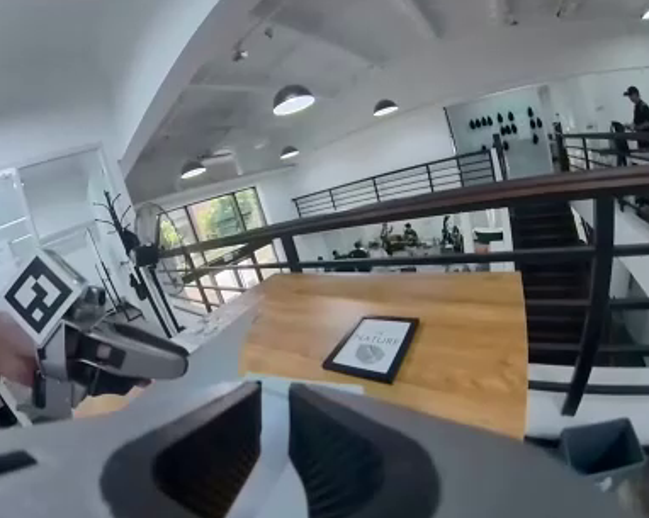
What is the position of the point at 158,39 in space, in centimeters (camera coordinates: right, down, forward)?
(-104.3, -149.7, 118.7)

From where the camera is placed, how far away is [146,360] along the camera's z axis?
20.0 centimetres

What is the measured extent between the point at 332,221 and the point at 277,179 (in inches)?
294.95

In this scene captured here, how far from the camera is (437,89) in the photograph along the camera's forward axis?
5256 millimetres

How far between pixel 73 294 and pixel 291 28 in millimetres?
4485

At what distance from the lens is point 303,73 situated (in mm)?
4585

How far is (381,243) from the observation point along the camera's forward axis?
7893mm

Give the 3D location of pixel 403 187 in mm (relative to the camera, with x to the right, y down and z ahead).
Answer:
(2124, -1882, 6727)

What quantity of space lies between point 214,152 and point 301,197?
3641mm

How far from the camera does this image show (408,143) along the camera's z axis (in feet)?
20.395

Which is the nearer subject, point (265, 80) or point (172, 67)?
point (172, 67)

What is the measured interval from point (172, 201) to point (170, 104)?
4.341 meters

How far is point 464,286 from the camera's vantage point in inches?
26.81

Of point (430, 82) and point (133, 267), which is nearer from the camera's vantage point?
point (133, 267)

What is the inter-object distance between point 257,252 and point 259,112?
4.000m

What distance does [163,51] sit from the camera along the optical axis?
1.199m

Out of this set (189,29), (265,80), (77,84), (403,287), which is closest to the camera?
(403,287)

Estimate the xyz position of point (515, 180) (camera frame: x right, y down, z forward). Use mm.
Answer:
(587, -233, 699)

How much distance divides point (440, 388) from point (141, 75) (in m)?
2.525

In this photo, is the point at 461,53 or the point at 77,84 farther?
the point at 461,53

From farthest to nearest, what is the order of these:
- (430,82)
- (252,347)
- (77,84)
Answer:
(430,82) > (77,84) > (252,347)

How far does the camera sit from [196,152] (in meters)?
5.209

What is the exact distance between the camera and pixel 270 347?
2.143ft
